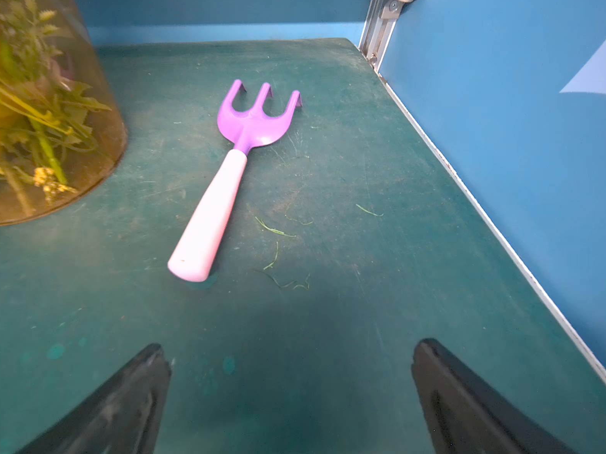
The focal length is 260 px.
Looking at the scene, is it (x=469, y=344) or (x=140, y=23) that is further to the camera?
(x=140, y=23)

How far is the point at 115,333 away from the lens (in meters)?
0.153

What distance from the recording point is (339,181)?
0.253 metres

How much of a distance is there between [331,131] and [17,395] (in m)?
0.309

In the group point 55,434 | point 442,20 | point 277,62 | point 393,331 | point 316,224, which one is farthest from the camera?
point 277,62

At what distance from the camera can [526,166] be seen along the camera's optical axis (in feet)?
0.816

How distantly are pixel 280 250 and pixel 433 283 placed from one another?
0.396 feet

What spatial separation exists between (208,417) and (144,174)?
7.20 inches

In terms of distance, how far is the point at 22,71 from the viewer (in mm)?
136

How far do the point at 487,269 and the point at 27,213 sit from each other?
1.193 feet

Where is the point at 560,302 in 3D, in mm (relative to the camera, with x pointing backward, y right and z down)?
(-231, 208, 57)

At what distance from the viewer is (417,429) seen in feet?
0.515

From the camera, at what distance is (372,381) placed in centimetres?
16.6

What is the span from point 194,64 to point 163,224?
242 millimetres

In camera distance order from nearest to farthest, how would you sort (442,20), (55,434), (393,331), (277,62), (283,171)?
(55,434) → (393,331) → (283,171) → (442,20) → (277,62)

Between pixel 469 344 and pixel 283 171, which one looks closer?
pixel 469 344

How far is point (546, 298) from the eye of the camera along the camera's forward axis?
22.3 cm

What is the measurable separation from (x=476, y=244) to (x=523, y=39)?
0.177 metres

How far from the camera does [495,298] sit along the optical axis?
0.709 ft

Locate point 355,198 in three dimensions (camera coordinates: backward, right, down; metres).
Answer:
(-0.245, 0.048, -0.026)

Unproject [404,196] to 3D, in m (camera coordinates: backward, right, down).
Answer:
(-0.258, 0.097, -0.029)

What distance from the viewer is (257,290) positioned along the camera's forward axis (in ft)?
0.597
